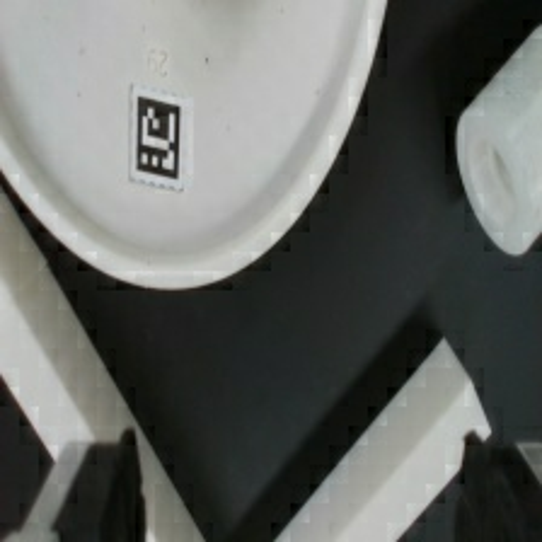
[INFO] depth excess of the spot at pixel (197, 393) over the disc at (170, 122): 3.3 cm
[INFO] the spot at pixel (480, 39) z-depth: 18.6 cm
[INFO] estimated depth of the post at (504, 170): 17.4 cm
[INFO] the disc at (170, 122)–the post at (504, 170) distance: 15.3 cm
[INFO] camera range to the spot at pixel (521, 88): 15.9 cm
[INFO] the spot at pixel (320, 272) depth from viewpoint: 20.2 cm
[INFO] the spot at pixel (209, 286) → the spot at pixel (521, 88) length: 15.1 cm
